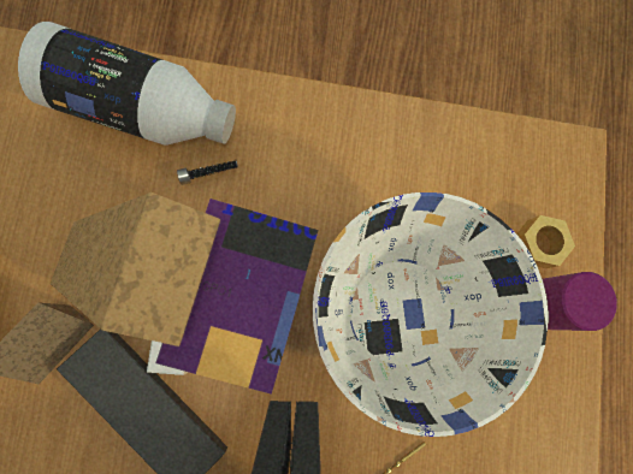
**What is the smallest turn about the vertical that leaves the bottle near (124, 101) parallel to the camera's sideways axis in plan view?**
17 degrees

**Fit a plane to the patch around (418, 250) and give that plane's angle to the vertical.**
31 degrees

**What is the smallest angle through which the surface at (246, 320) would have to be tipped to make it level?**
0 degrees

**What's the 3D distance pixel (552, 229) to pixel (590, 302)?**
8.4 centimetres

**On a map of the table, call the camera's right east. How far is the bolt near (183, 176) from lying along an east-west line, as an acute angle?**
16 degrees

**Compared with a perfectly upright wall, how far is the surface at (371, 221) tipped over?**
16 degrees

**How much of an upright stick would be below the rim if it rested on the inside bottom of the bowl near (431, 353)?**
7.8 centimetres

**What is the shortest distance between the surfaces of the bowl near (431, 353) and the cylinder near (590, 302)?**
2.4 centimetres

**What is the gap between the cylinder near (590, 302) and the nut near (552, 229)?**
1.1 centimetres

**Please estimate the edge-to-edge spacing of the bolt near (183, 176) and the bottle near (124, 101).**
1.5 centimetres

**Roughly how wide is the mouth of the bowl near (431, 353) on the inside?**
14.9 centimetres

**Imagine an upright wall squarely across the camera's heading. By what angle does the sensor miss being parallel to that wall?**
79 degrees

